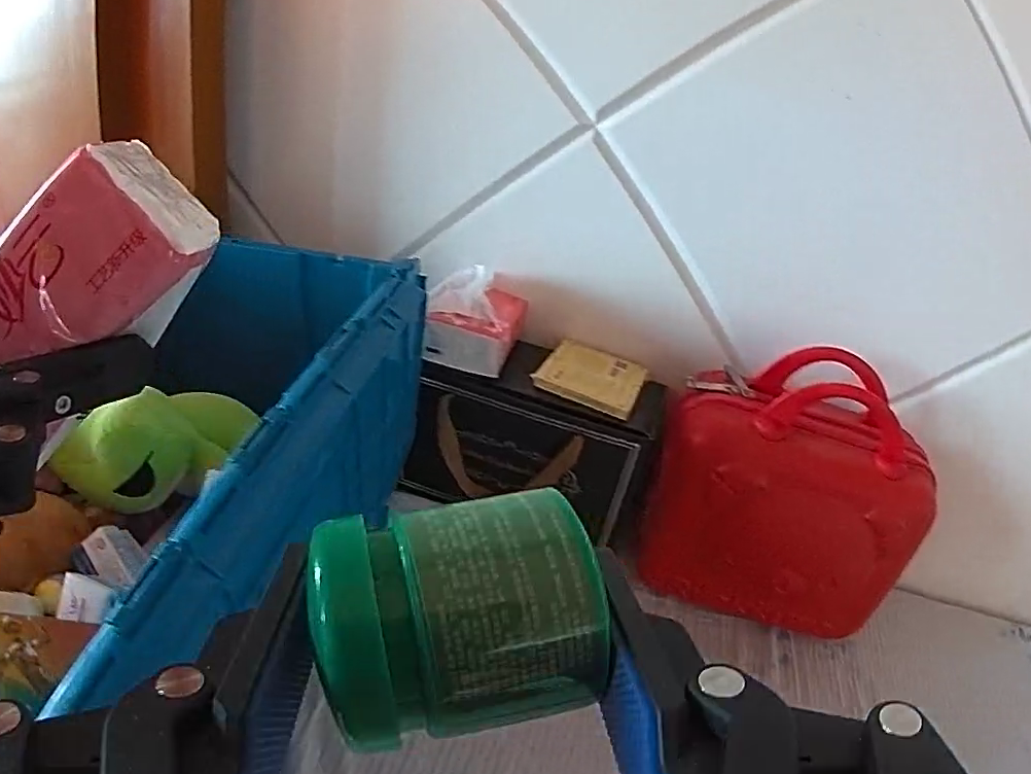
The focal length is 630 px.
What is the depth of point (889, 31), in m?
0.401
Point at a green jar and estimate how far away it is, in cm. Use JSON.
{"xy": [477, 609], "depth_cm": 8.9}
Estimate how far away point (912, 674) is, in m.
0.543
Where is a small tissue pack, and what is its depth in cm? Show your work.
Location: (477, 326)
Endpoints: (455, 369), (487, 272)
Apparent size = √((487 - 455)² + (369 - 272)²) = 102 px
Real size ≈ 10.3 cm
Distance from the camera = focal length · real size / apparent size = 630 · 10.3 / 102 = 63.6 cm
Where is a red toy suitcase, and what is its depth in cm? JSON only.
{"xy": [786, 496], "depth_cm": 50.8}
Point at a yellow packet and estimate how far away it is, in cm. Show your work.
Location: (591, 378)
Endpoints: (544, 360), (639, 395)
Apparent size = √((639 - 544)² + (395 - 360)²) = 101 px
Real size ≈ 10.7 cm
Distance from the camera = focal length · real size / apparent size = 630 · 10.7 / 101 = 66.7 cm
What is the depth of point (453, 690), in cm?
8.8
